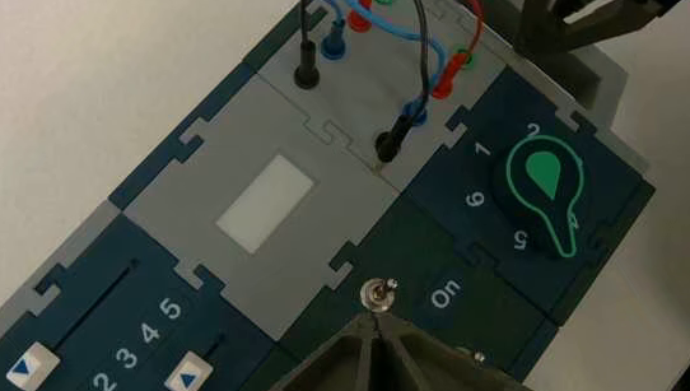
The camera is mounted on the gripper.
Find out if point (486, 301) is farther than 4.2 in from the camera yep
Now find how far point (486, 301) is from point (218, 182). 14.2 cm
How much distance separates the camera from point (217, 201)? 26.1 cm
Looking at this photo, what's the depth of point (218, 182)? 26.3 cm
